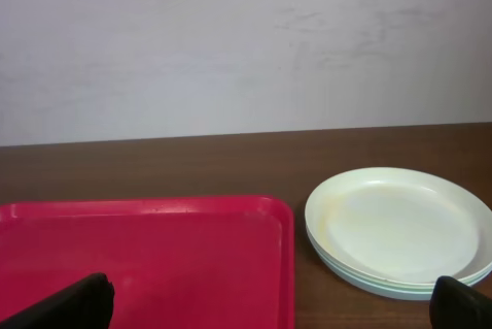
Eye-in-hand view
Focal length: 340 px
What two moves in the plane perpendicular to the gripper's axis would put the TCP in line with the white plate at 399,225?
Right by 0.139 m and down by 0.135 m.
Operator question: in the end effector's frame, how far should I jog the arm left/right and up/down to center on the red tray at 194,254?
Left by 0.082 m and down by 0.158 m.
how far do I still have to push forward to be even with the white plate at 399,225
About 0.233 m.
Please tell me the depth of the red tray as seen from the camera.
About 0.355 m.
